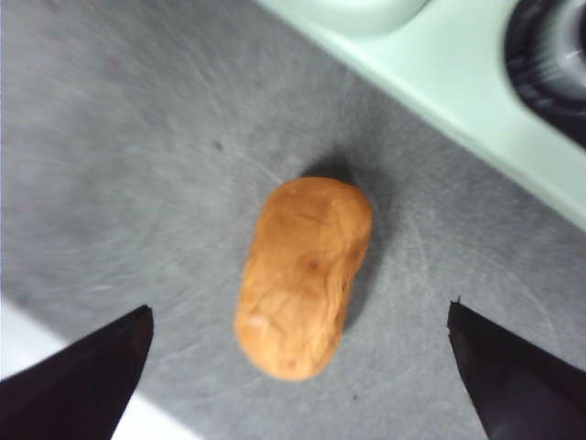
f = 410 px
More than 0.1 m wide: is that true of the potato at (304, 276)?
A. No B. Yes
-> A
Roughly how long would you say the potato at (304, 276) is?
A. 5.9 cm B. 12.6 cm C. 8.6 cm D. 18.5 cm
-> C
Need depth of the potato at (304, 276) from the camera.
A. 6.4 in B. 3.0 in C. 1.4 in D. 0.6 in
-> A
